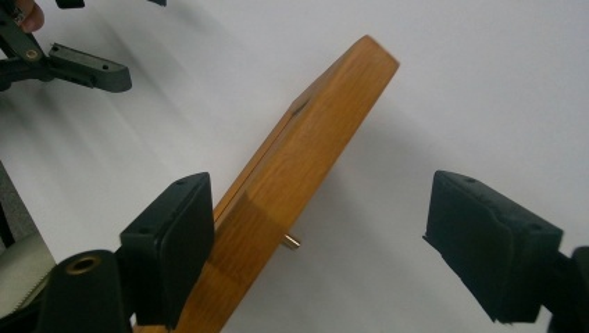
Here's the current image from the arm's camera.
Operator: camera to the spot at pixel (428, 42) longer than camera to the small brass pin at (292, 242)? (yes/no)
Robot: yes
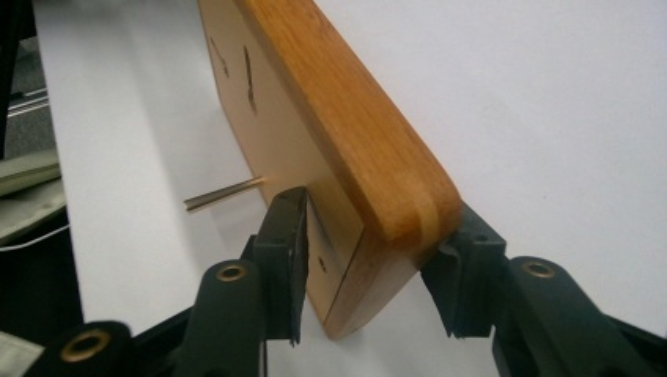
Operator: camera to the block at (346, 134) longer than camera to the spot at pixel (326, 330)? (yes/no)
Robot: no
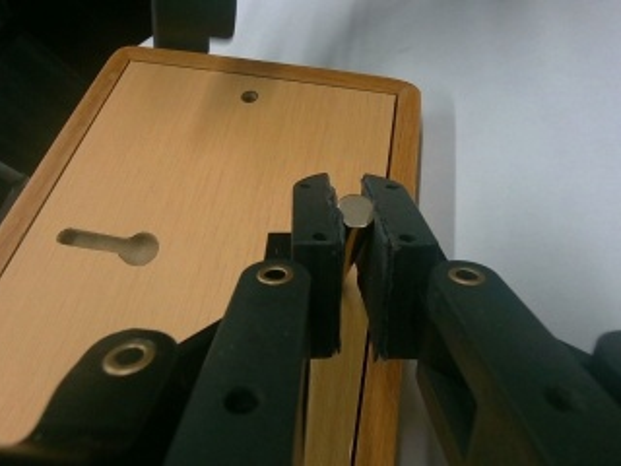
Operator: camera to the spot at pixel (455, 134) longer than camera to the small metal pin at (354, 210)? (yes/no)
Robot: yes
